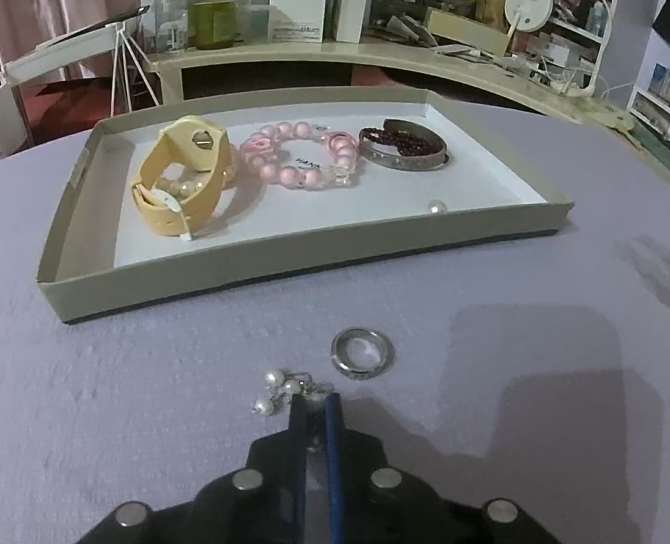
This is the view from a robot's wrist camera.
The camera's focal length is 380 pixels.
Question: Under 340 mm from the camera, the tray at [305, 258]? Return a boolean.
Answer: True

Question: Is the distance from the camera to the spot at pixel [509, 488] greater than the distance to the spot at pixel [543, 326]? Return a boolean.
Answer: False

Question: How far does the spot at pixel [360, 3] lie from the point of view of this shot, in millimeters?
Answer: 634 mm.

